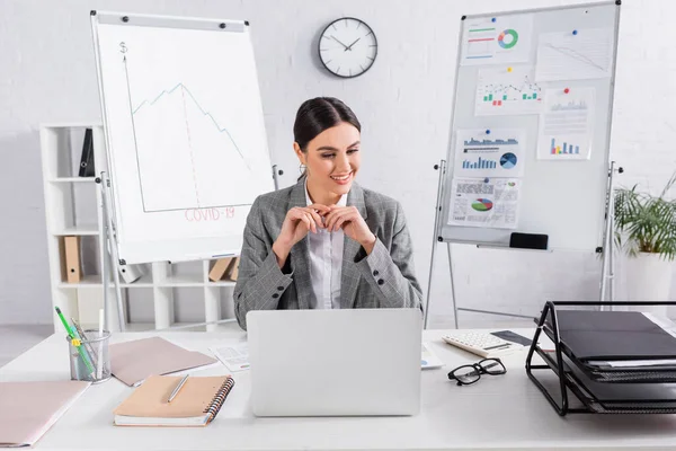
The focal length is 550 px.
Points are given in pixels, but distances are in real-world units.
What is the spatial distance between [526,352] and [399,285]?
0.99ft

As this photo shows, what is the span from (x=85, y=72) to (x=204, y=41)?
1.45 metres

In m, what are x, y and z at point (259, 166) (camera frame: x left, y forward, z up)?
(0.31, 2.14, 0.23)

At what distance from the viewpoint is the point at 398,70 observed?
315cm

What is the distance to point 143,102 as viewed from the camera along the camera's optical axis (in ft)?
6.38

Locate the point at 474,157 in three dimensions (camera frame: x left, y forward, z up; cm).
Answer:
(-56, 224, 28)

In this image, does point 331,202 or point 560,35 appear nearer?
point 331,202

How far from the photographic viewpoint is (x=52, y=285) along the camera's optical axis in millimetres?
3072

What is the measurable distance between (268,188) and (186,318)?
159cm

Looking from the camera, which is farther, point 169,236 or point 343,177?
point 169,236

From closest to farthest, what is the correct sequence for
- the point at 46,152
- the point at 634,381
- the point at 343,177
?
the point at 634,381, the point at 343,177, the point at 46,152

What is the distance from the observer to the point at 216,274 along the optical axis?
3.12m

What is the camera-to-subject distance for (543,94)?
2129 mm

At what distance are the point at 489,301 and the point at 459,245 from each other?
395 millimetres

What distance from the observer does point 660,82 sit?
10.1ft

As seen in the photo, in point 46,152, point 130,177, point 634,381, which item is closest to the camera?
point 634,381

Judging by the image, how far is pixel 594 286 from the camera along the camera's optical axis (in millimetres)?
3242

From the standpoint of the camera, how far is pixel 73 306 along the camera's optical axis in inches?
127

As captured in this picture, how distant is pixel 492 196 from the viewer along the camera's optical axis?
219 cm

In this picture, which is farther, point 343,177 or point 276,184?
point 276,184

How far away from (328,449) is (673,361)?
20.8 inches

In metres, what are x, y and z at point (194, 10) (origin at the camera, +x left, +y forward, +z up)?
(0.82, 3.12, 1.22)

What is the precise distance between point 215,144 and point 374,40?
145cm
